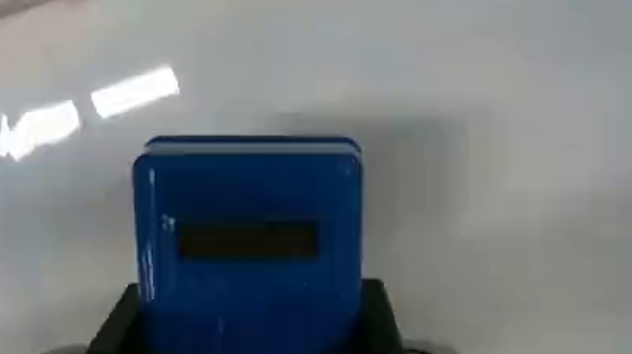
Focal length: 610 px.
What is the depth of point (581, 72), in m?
0.17
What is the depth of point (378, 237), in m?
0.19
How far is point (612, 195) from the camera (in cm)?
17.4
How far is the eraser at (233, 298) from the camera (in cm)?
12.9
